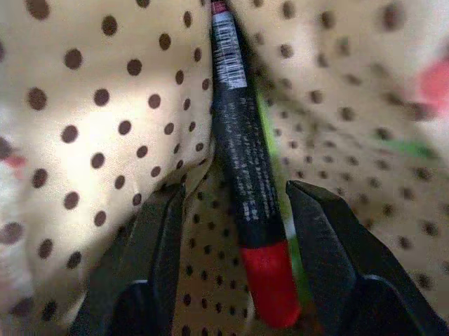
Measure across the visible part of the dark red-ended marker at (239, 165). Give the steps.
Actual size: about 2.0 cm
Edges: (223, 169), (269, 159)
Size in pixels = sqrt((269 - 223)^2 + (169 - 159)^2) = 47 px
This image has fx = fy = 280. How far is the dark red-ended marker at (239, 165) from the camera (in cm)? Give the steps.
Distance from the camera = focal length * actual size / size in pixels = 280 * 2.0 / 47 = 11.9 cm
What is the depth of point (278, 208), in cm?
11.5
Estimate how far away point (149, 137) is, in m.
0.081
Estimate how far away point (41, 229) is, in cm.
6.3
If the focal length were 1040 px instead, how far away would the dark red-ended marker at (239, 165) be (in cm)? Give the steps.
Distance from the camera = focal length * actual size / size in pixels = 1040 * 2.0 / 47 = 44.3 cm
